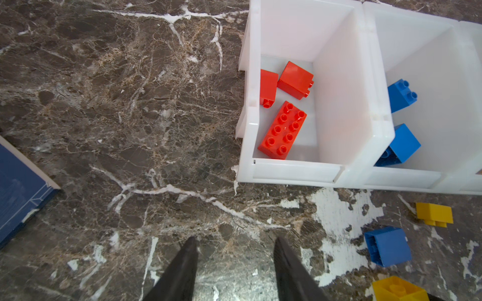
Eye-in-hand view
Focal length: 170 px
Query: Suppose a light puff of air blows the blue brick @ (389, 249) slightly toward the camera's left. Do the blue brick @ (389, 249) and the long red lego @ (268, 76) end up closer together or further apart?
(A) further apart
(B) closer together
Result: B
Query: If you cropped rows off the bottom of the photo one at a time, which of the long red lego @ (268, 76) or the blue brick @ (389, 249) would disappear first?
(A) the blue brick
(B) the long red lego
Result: A
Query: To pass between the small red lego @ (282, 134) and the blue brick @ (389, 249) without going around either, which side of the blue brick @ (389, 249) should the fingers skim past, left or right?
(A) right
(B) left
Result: B
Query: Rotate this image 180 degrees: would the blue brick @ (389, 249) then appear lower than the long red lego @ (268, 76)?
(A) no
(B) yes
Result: A
